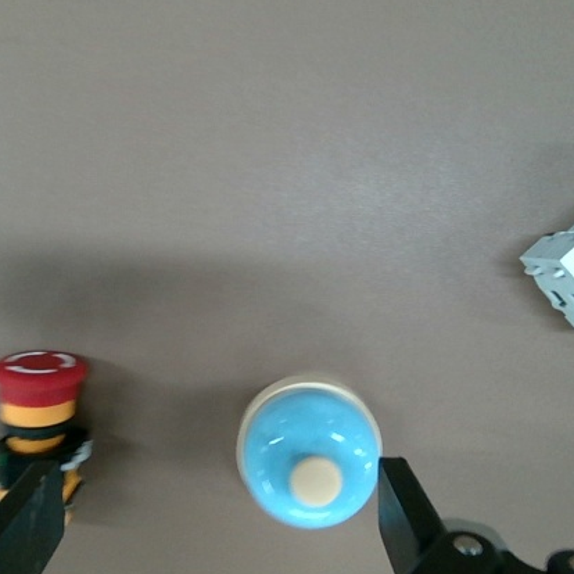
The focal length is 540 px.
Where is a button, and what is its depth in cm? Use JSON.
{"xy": [36, 404], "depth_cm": 22.0}
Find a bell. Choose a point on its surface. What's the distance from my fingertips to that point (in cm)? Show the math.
Where the fingertips would meet: at (220, 469), depth ≈ 16.4 cm
Bell: at (308, 455), depth ≈ 21.2 cm
Forward = object depth - fingertip depth = 21.2 - 16.4 = 4.8 cm
Right of the fingertips ≈ 3.2 cm
Down from the fingertips ≈ 1.2 cm
Total distance = sqrt(forward^2 + right^2 + down^2) = sqrt(4.8^2 + 3.2^2 + 1.2^2) = 5.9 cm
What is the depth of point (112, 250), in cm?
24.4
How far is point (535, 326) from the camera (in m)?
0.242
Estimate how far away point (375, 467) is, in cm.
21.9
